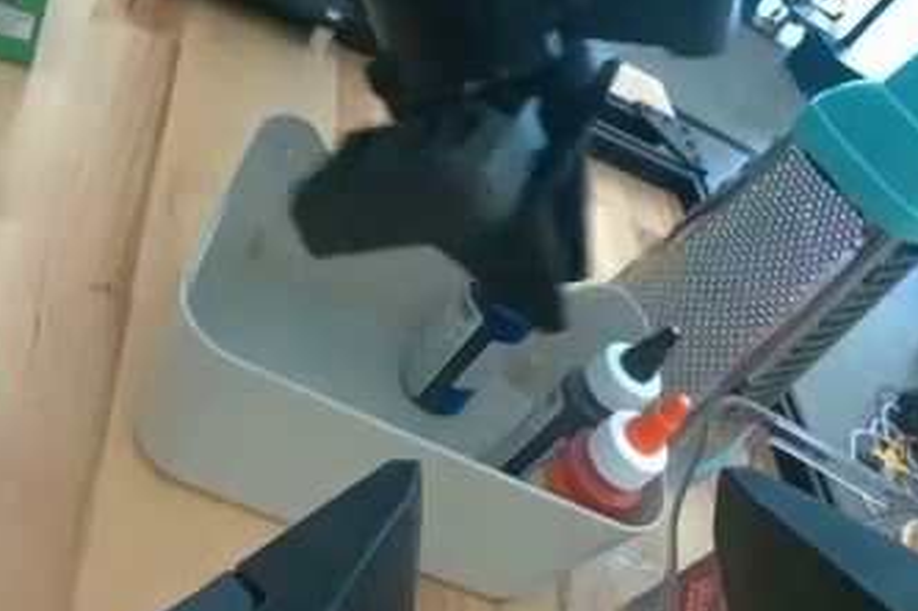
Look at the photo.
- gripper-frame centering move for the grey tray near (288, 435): left 8.2 cm, down 7.9 cm
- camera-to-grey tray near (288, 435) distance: 30.1 cm
